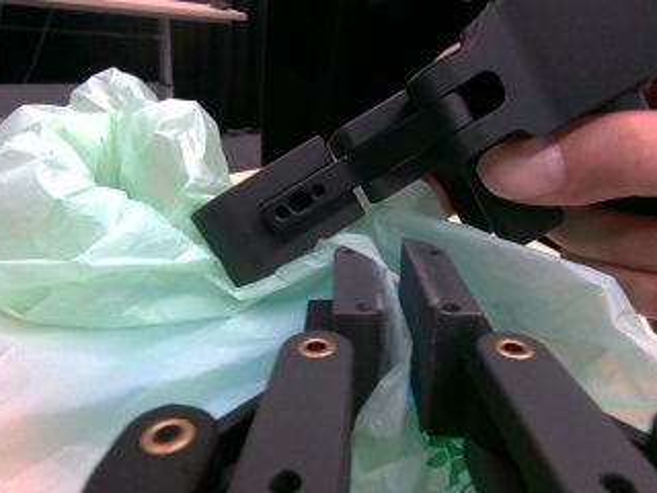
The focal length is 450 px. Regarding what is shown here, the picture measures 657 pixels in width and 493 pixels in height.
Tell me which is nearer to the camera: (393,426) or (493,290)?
(393,426)

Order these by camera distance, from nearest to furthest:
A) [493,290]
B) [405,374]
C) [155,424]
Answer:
[155,424] < [405,374] < [493,290]

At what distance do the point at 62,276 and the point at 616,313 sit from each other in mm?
122

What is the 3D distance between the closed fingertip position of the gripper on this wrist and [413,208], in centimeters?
2.6

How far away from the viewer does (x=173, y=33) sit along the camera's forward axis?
220.3 cm

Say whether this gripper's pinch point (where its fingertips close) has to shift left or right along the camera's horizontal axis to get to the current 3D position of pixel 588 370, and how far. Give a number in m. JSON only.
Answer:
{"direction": "right", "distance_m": 0.042}

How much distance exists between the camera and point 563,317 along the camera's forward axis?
0.095 m

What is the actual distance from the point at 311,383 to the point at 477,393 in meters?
0.028

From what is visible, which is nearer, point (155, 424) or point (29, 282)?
point (155, 424)

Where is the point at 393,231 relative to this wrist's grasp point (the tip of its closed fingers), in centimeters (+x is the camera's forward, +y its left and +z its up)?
(1.6, -0.5, 1.2)

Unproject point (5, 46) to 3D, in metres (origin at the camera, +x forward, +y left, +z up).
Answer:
(1.780, 1.260, 0.781)

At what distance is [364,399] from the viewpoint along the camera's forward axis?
0.078 meters

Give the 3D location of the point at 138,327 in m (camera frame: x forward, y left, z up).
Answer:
(0.111, 0.047, -0.020)

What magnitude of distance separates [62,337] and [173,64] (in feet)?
8.116

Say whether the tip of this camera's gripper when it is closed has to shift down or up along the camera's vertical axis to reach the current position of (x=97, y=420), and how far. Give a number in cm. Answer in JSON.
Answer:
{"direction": "down", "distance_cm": 3.0}

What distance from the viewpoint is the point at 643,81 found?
0.089 meters

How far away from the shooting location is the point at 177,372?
9.8 cm

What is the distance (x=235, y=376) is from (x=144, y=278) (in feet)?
0.107

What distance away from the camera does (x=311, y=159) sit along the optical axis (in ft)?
0.359

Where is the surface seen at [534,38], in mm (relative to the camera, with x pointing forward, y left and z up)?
(88, -42, 42)

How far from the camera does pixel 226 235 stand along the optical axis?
0.375 feet

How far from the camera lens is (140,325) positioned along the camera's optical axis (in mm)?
111

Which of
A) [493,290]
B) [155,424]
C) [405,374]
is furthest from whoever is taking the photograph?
[493,290]

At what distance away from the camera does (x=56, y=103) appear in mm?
1747

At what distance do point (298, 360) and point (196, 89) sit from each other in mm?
2607

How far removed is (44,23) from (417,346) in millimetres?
2266

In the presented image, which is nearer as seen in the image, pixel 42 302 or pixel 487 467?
pixel 487 467
